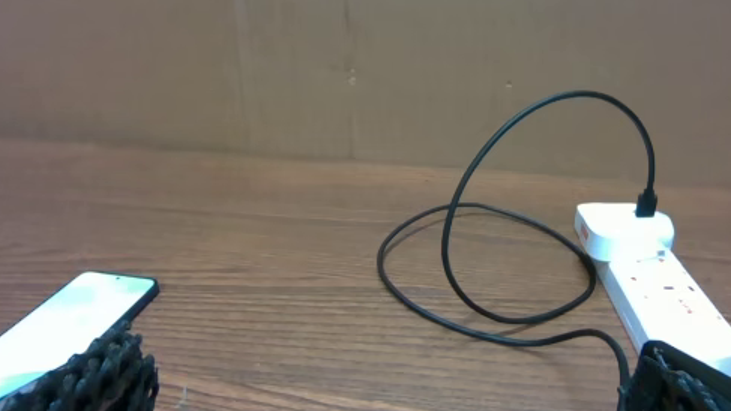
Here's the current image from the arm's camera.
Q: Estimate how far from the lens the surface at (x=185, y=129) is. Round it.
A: Relative to the camera, the surface at (x=185, y=129) sits at a depth of 28 inches.
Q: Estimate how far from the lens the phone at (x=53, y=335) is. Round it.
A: Relative to the camera, the phone at (x=53, y=335) sits at a depth of 14 inches.
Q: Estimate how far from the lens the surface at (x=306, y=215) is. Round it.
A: Relative to the camera, the surface at (x=306, y=215) sits at a depth of 21 inches.
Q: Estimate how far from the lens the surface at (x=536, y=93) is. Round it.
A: Relative to the camera, the surface at (x=536, y=93) sits at a depth of 22 inches.
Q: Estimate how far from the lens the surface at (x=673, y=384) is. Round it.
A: Relative to the camera, the surface at (x=673, y=384) sits at a depth of 3 inches.
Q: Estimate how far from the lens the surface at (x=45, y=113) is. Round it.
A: Relative to the camera, the surface at (x=45, y=113) sits at a depth of 29 inches.
